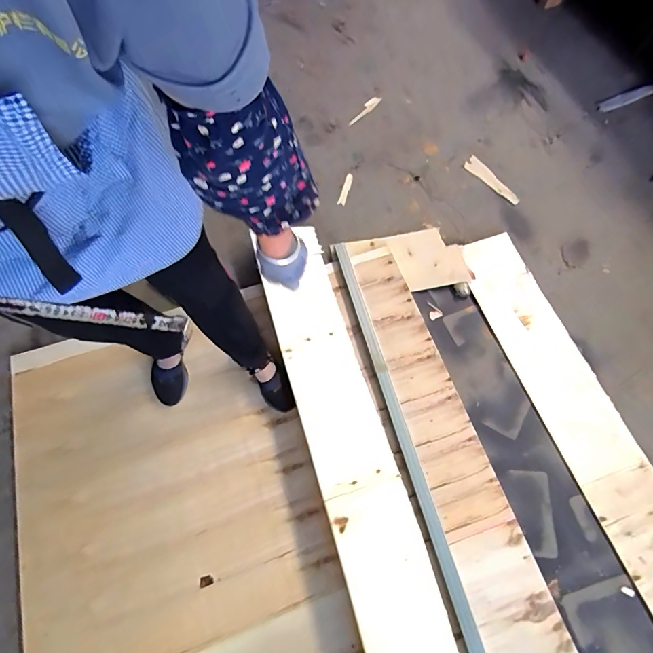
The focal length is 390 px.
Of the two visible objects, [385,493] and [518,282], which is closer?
[385,493]

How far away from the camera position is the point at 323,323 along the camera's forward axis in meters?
1.240

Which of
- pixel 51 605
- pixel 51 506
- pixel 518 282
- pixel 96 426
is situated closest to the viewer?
pixel 51 605

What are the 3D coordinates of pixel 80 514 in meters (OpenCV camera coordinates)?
(-0.666, 0.510, 1.056)

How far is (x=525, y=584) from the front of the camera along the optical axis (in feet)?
3.321

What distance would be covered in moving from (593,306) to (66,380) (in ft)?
5.701

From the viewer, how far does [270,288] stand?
4.037 feet

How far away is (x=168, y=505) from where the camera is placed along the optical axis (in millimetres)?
1077

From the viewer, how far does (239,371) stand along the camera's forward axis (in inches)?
47.10

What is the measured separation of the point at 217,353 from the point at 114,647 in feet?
2.464

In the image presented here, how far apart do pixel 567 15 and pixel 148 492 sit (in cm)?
263.9

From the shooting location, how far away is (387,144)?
5.192 ft

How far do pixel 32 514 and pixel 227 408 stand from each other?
567 mm

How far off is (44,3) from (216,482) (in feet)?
3.627

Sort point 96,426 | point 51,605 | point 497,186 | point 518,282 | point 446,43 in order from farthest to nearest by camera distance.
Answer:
point 446,43 → point 497,186 → point 518,282 → point 96,426 → point 51,605

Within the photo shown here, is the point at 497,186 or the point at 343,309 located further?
the point at 497,186

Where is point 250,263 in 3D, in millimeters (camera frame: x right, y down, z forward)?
(-240, -201, 1238)

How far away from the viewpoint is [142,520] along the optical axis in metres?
1.062

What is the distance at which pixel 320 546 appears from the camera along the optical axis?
39.99 inches

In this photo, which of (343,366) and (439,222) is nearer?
(343,366)

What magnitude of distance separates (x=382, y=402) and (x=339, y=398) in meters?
0.136

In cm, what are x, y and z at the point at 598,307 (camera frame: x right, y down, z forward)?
(92.1, -6.6, 132.2)

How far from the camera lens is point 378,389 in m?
1.190
